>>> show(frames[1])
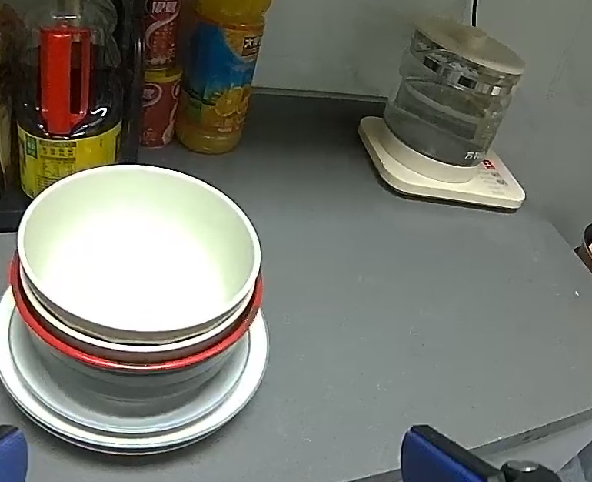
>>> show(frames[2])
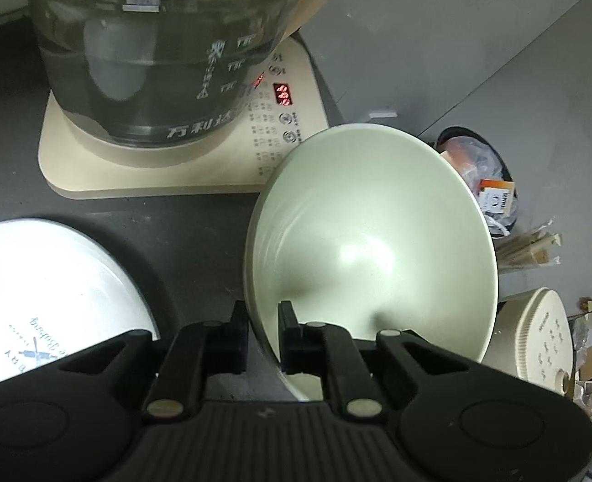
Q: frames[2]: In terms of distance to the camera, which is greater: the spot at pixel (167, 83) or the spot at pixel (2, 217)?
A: spot at pixel (2, 217)
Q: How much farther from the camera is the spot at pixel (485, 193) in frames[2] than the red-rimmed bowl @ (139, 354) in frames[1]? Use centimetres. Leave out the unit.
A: 24.8
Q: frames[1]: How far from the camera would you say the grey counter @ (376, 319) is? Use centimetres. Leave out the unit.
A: 52.6
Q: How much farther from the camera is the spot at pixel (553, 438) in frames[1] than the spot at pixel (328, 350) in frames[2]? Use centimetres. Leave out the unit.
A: 46.4
